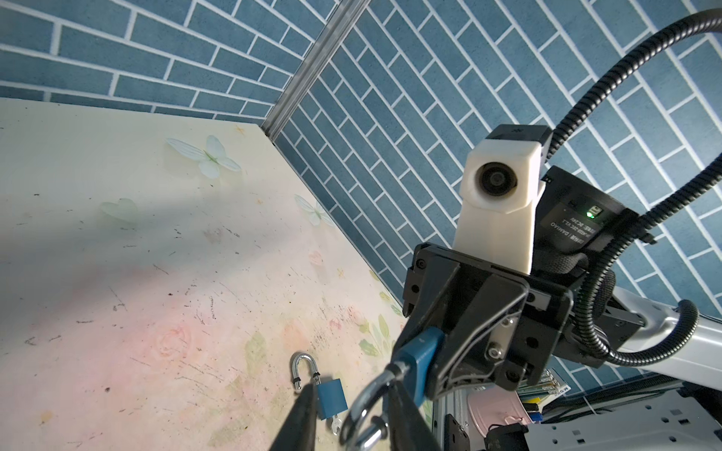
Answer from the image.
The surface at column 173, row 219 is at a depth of 33.3 cm.
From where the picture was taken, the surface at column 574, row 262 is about 18.1 cm away.
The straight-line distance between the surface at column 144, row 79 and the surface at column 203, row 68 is 9.0 cm.
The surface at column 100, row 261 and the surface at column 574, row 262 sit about 41.8 cm from each other.
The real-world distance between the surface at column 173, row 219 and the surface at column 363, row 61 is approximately 49.9 cm.
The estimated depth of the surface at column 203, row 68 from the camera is 41.9 cm.
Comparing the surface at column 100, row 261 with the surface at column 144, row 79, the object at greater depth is the surface at column 144, row 79.
